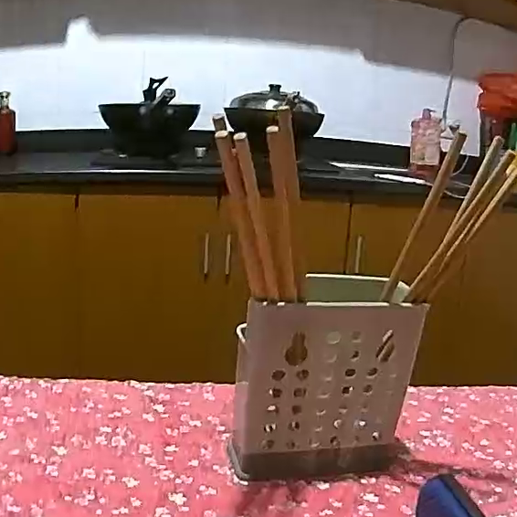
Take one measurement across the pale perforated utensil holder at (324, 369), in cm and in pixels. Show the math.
Physical size: about 15.4 cm
Opposite edges: (321, 477), (334, 274)
Size in the image = sqrt((334 - 321)^2 + (477 - 274)^2) = 203 px
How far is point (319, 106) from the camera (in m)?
1.893
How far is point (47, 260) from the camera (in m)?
1.445
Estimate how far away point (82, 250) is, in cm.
144.3
